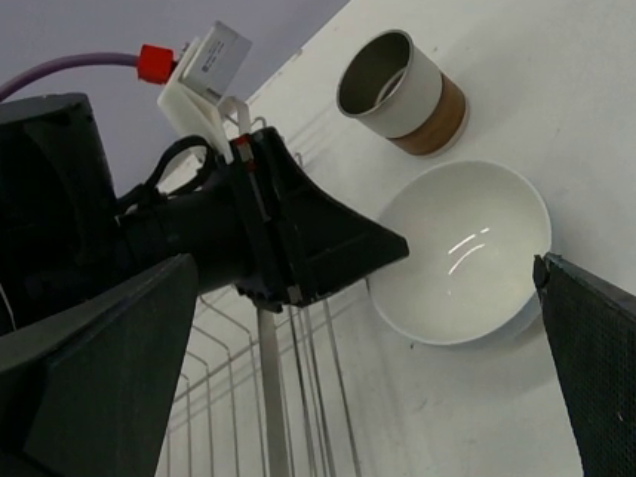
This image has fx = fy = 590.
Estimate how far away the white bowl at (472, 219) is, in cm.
35.4
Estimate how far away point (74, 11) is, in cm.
67.3
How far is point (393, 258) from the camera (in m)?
0.359
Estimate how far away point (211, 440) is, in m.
0.517
